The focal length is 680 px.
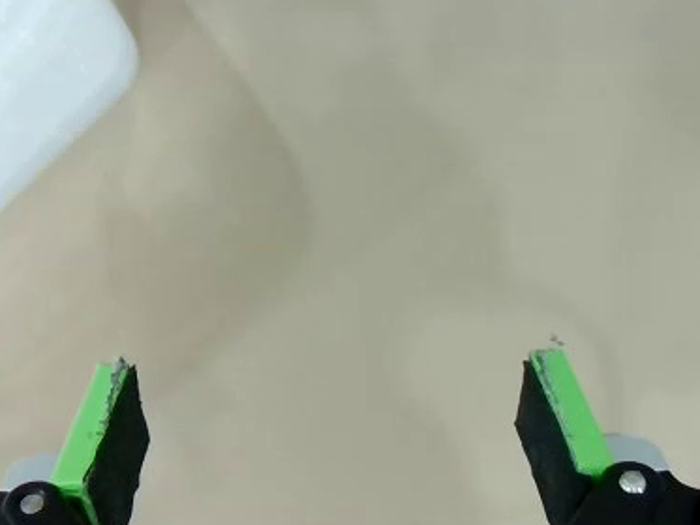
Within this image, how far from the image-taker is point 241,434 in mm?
268

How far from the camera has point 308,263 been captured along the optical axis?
10.51 inches

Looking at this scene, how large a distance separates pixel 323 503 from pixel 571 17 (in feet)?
0.732

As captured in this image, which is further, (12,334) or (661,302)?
(12,334)

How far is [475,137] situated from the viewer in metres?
0.262

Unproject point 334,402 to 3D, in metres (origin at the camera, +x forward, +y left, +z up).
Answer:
(0.265, 0.006, -0.055)

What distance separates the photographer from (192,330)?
271 mm

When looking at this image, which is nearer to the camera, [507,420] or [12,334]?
[507,420]

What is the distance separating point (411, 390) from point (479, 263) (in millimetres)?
56

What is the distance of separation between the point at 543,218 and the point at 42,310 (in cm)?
21.5

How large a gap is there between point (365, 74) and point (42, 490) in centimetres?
21.2

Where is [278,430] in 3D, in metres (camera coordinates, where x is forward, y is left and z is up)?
(0.267, 0.028, -0.068)

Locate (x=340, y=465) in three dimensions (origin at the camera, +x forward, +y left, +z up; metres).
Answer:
(0.264, 0.003, -0.082)

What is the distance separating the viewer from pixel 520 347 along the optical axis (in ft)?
0.848

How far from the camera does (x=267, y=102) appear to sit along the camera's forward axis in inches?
10.64

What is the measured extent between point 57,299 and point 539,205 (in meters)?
0.206

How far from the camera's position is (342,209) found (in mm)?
266

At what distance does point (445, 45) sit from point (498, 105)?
3.3 centimetres

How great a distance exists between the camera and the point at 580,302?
0.842 feet

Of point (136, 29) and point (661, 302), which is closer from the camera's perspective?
point (661, 302)

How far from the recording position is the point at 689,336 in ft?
0.826
